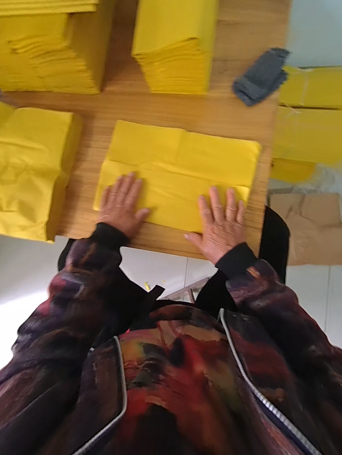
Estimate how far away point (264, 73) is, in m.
0.36
